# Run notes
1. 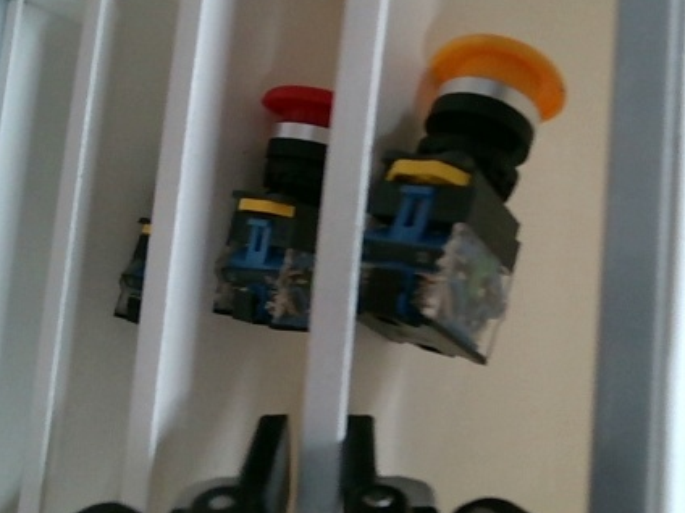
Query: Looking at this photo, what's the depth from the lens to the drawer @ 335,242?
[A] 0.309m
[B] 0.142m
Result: B
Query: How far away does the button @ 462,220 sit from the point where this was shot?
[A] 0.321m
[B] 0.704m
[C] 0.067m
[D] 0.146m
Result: D
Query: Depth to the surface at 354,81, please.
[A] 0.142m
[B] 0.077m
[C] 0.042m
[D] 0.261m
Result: A
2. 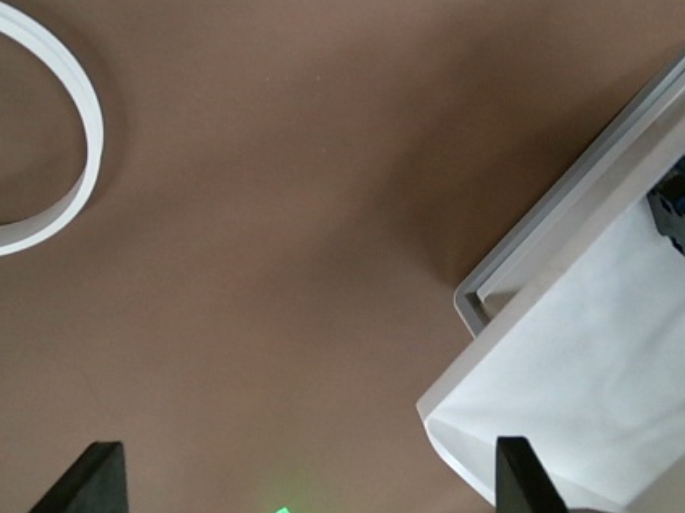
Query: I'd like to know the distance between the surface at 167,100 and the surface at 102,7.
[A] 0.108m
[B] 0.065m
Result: B
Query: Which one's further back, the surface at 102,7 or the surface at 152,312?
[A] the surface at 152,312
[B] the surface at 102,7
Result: A
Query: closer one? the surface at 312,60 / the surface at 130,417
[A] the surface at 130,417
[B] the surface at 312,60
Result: B
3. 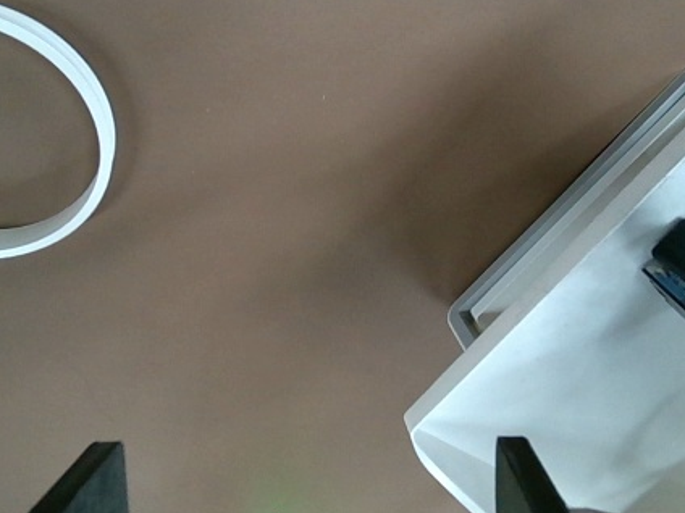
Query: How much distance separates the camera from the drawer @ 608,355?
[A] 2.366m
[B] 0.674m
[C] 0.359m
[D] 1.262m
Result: C
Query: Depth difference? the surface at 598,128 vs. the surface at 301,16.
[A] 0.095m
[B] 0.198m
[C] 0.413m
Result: A
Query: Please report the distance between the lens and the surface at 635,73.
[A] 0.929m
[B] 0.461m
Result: B
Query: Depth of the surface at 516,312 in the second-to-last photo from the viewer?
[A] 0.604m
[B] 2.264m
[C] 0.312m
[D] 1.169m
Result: C
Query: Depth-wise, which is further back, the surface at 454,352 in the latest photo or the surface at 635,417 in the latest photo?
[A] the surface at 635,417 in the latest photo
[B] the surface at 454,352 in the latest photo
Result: B
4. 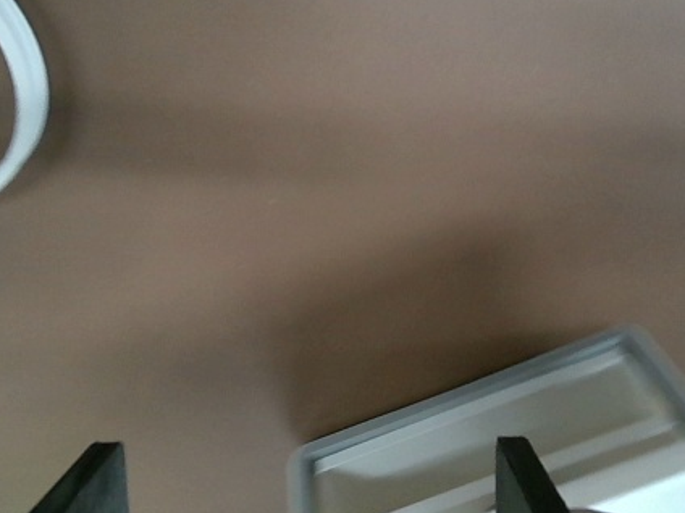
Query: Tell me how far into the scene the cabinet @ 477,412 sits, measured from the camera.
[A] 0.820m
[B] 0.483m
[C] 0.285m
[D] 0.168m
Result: B
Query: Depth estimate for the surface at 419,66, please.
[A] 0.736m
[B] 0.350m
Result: B
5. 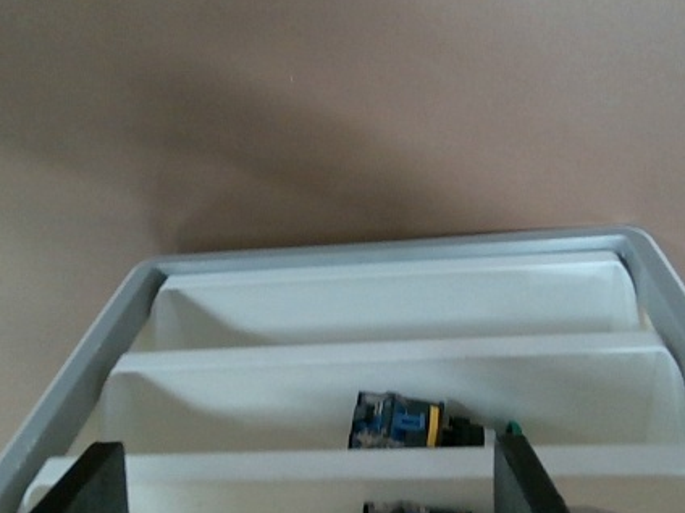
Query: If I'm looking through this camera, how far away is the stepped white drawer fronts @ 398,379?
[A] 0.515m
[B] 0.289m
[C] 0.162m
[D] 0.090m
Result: B
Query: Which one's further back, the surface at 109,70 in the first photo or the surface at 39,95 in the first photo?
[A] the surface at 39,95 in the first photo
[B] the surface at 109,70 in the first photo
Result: A
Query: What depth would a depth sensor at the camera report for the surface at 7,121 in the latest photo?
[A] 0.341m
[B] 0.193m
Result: A
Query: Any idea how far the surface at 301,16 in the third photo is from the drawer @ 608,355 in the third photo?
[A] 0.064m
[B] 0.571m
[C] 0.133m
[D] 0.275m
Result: D
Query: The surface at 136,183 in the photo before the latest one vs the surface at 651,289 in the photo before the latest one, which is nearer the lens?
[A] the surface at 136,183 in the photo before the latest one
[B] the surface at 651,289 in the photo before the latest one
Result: A
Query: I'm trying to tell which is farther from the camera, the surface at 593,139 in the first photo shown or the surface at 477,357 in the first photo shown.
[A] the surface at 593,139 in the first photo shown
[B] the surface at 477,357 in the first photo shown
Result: A
